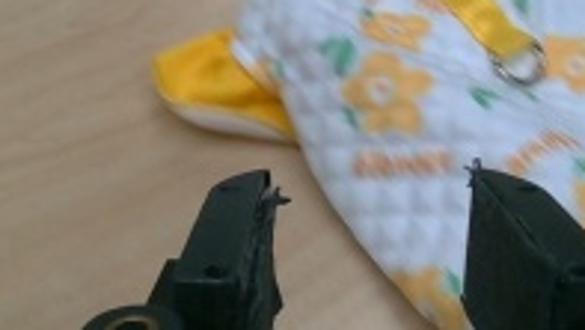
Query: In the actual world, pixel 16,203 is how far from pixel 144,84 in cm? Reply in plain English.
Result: roughly 6.8 cm
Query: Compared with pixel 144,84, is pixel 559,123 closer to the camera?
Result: yes
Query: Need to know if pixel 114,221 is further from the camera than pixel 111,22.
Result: no
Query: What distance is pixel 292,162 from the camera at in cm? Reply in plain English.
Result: That's 23.7 cm.
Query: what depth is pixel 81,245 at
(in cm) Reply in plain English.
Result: Close to 21.9 cm.
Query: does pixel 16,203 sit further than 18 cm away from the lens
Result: yes
